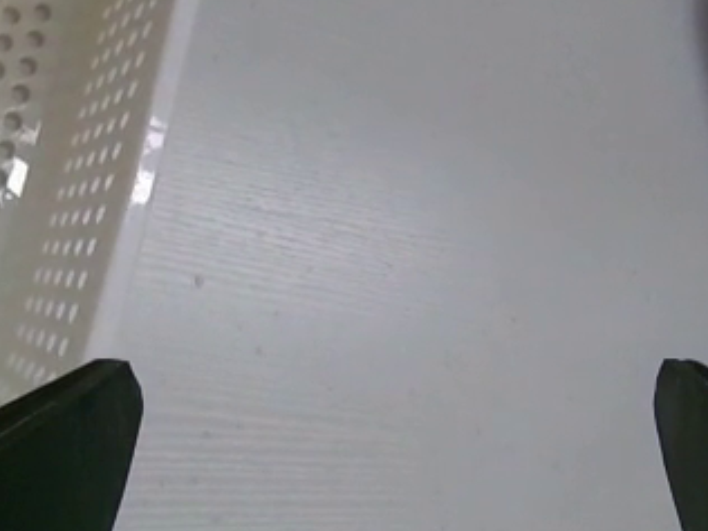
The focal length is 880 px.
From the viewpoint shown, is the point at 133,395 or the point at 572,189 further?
the point at 572,189

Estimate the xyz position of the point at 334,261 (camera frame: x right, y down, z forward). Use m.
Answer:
(-0.008, -0.002, 0.416)

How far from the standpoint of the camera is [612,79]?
51.5cm

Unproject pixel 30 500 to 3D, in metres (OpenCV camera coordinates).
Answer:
(-0.041, 0.030, 0.114)

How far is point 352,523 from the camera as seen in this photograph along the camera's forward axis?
40.5 centimetres

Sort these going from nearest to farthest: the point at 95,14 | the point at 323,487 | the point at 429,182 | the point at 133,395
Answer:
the point at 133,395
the point at 95,14
the point at 323,487
the point at 429,182

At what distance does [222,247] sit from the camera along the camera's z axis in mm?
392

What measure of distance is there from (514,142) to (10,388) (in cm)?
28.2

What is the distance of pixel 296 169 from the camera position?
0.412 meters

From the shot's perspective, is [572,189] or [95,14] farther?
[572,189]

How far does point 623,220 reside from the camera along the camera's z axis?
507 millimetres

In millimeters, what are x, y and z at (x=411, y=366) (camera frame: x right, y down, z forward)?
(29, 49, 429)

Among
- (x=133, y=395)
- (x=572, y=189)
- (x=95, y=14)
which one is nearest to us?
(x=133, y=395)

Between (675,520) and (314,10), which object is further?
(675,520)

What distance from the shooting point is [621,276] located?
0.501m

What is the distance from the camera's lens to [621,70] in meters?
0.519

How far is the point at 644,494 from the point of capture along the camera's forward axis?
1.611ft

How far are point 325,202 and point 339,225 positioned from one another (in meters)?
0.012

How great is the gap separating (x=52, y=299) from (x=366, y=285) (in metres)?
0.153

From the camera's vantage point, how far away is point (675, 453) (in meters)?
0.136

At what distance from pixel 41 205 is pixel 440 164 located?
19.5cm

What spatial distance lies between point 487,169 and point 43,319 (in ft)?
0.793

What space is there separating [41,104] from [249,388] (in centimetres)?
14.5
